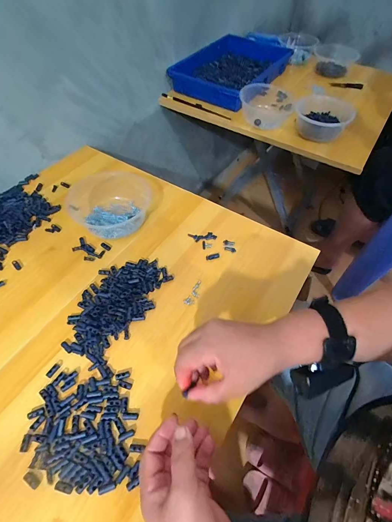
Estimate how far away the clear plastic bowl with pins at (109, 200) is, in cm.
51.3
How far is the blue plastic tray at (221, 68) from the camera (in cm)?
78.4
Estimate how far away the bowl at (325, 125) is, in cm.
66.8
